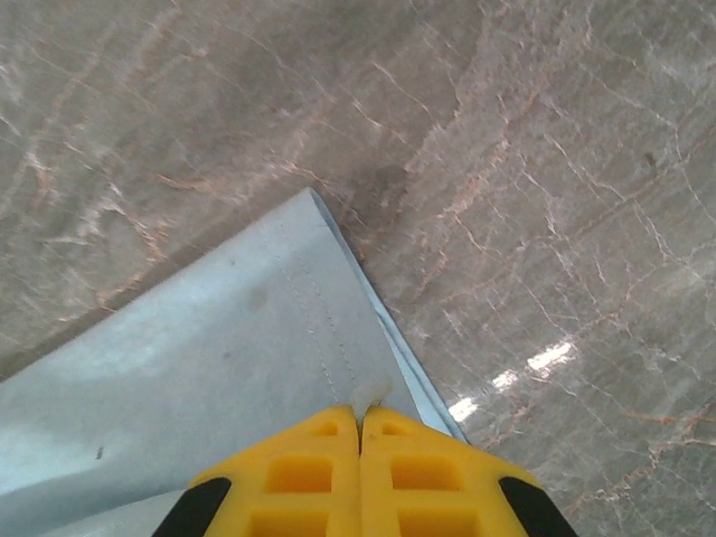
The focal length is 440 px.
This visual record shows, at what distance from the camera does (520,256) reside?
0.165 meters

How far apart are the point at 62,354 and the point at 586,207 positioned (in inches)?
8.29

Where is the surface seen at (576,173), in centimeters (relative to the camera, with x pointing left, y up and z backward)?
(-7.9, 3.3, -16.0)

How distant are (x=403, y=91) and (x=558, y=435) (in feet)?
0.484

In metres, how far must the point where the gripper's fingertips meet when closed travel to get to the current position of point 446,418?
0.092

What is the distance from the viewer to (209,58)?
0.511 ft

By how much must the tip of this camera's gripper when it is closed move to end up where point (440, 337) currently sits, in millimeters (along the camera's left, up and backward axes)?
(-30, 7, -77)

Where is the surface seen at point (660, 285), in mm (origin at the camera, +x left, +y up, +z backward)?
(-114, -8, -166)

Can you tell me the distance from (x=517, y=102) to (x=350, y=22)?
66 millimetres

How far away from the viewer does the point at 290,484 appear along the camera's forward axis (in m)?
0.072

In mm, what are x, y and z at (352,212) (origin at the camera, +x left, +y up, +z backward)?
(4, 20, -163)

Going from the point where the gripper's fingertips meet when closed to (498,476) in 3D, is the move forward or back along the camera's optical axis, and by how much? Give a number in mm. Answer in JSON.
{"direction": "back", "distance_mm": 30}

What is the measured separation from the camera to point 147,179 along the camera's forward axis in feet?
0.533

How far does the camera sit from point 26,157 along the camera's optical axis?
0.162 m

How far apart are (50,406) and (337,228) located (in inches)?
5.34

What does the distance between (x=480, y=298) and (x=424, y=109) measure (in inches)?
2.88

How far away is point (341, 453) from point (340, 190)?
0.109 meters

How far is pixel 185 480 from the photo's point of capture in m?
0.176

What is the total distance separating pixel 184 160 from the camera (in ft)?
0.529

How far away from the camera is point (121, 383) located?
0.172 m

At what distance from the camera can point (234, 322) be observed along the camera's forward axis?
0.166m

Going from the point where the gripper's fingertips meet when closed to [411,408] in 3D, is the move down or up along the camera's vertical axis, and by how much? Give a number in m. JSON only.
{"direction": "down", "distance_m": 0.021}

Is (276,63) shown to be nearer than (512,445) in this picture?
Yes
